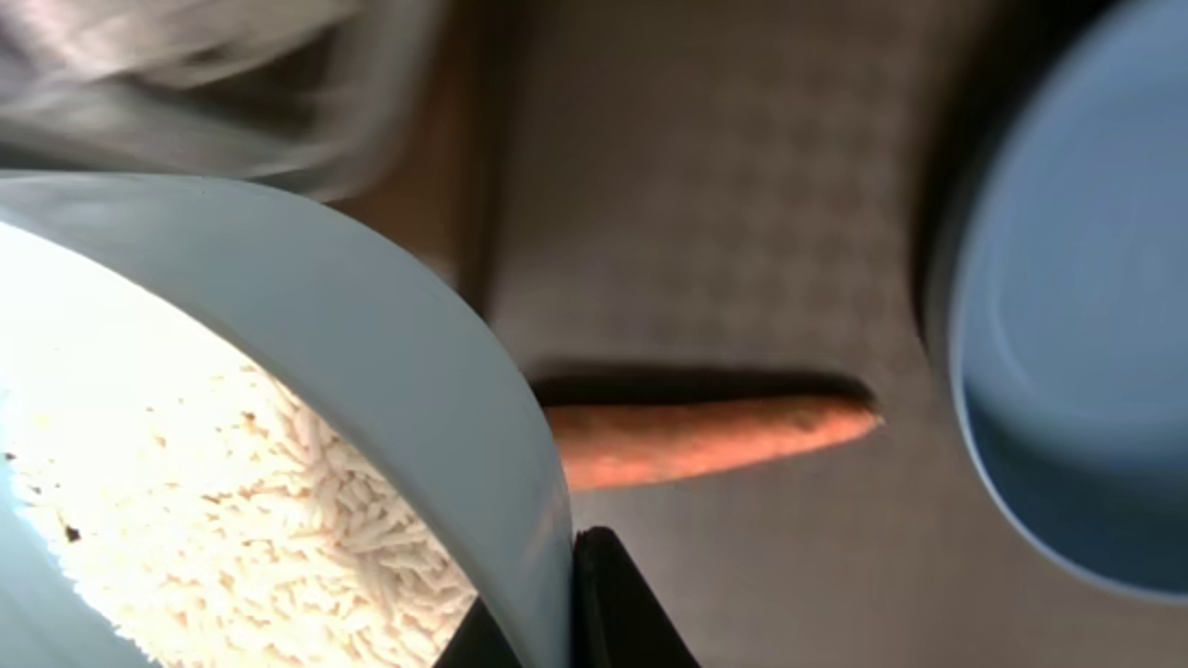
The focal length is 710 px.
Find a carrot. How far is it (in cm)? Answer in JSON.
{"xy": [627, 444], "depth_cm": 22.8}
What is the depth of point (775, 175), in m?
0.231
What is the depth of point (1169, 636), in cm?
28.9
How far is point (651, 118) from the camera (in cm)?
22.4
